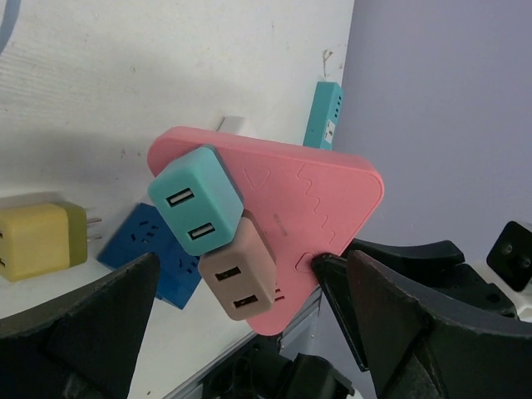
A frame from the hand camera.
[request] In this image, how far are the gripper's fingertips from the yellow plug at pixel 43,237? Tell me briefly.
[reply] The yellow plug at pixel 43,237 is located 5.4 in from the end effector's fingertips.
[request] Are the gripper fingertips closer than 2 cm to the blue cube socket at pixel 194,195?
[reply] no
